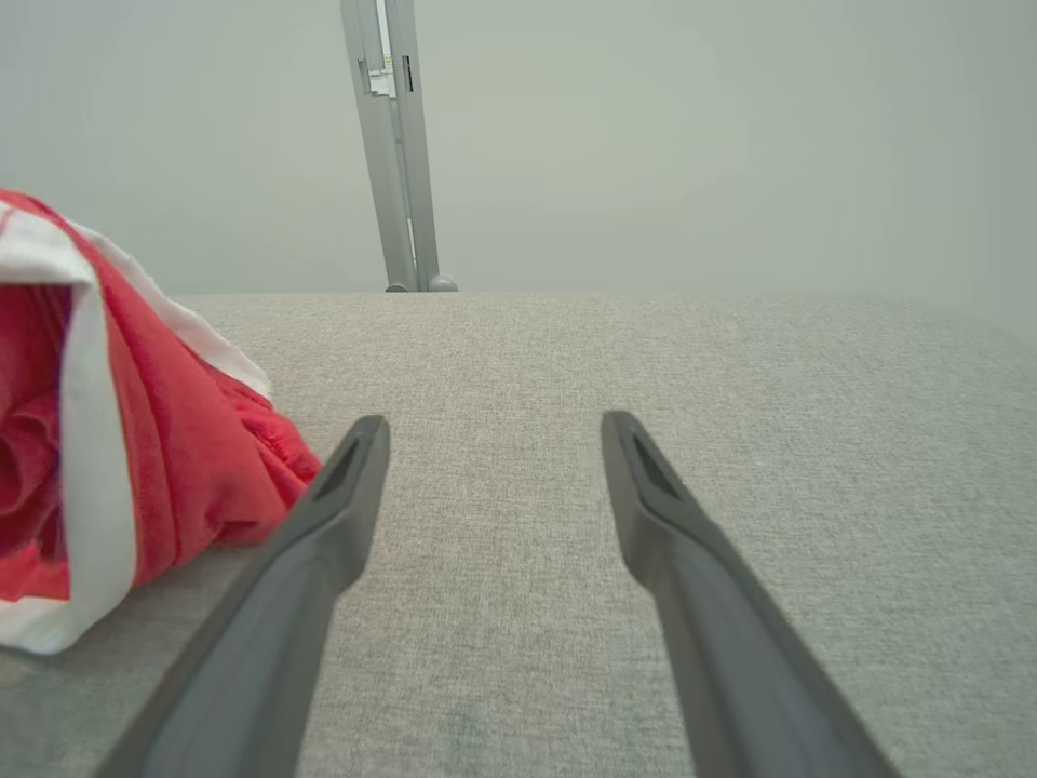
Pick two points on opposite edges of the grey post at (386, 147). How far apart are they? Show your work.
Real size ≈ 7.5 cm
Edges: (364, 151), (426, 141)
Apparent size = √((426 − 364)² + (151 − 141)²) = 63 px
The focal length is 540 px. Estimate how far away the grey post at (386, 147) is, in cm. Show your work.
Depth = focal length × real size ÷ apparent size = 540 × 7.5 ÷ 63 = 64.3 cm
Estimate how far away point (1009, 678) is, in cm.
16.0
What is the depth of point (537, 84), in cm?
58.4
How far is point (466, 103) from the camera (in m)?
0.604
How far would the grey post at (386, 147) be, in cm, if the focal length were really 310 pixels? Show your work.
Depth = focal length × real size ÷ apparent size = 310 × 7.5 ÷ 63 = 36.9 cm
